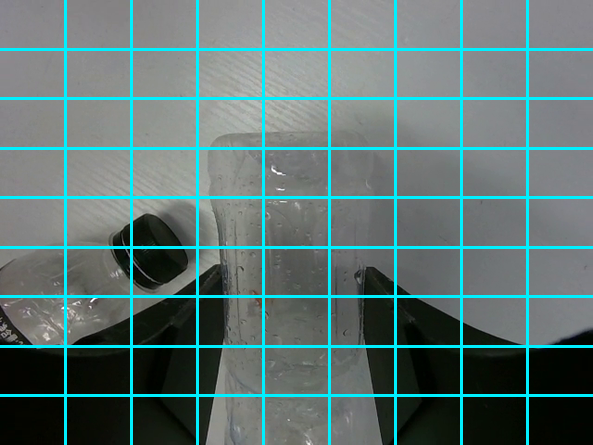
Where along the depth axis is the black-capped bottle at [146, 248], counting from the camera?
15.4 cm

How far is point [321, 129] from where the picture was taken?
16.6 cm

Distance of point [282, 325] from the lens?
14.2 cm

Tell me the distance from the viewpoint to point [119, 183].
17.7 cm

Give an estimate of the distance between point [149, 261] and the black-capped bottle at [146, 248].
0.6 cm

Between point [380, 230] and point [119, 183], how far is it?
12.8 cm

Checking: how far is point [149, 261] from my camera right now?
15.5 cm

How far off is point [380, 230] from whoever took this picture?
17.4 cm

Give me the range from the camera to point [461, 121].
16.2 cm

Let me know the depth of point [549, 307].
17.6 cm

